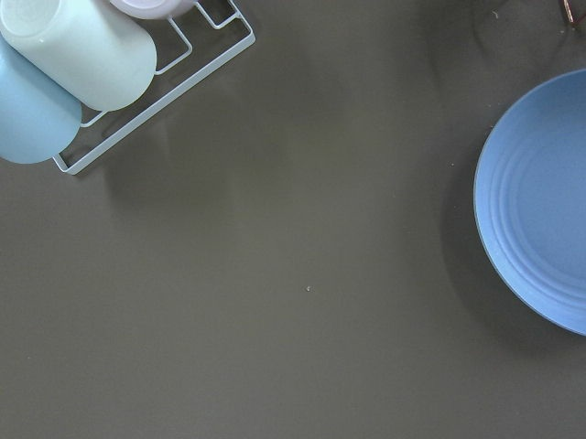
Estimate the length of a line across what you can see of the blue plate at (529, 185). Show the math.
Actual span ≈ 17.7 cm
Edges: (530, 92), (530, 305)
Apparent span = 305 - 92 = 213 px
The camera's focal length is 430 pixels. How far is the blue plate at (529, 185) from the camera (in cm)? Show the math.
Depth = focal length * actual span / apparent span = 430 * 17.7 / 213 = 35.7 cm
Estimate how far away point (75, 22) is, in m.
0.264
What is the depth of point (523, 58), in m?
0.386
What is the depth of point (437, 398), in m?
0.367
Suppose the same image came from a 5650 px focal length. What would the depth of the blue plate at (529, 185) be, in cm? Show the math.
Depth = focal length * actual span / apparent span = 5650 * 17.7 / 213 = 469.5 cm
